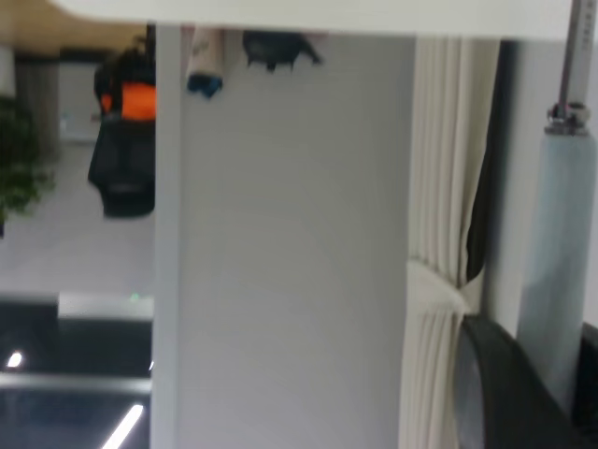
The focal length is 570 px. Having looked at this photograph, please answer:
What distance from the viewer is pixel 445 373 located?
1.175 metres

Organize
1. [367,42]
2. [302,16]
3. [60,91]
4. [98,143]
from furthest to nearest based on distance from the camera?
[60,91] → [98,143] → [367,42] → [302,16]

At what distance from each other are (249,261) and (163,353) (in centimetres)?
32.6

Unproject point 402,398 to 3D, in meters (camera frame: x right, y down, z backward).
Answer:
(0.216, 0.373, -1.281)

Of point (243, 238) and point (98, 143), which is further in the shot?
point (98, 143)

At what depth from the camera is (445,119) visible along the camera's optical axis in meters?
1.122

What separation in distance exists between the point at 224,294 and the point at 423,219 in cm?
55.1

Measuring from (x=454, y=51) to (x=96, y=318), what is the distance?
3507mm

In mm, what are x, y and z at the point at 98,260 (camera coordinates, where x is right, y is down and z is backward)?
(-1391, 195, -3877)

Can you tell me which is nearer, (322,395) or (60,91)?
(322,395)

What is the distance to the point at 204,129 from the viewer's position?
1423 mm

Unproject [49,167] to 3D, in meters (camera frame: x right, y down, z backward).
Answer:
(-1.708, -0.425, -3.853)

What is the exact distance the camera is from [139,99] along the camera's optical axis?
3133mm

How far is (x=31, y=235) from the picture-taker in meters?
3.920

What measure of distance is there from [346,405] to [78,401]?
3236mm

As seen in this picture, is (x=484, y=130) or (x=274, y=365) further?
(x=274, y=365)

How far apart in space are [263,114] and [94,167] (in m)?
2.121

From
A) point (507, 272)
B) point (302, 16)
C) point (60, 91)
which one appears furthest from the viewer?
point (60, 91)

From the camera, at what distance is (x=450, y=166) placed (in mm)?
1111

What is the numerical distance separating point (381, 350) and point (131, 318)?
9.567ft

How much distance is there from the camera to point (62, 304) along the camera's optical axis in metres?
3.999

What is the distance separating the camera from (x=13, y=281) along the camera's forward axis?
397.7cm

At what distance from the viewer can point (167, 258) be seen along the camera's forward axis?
1.454m
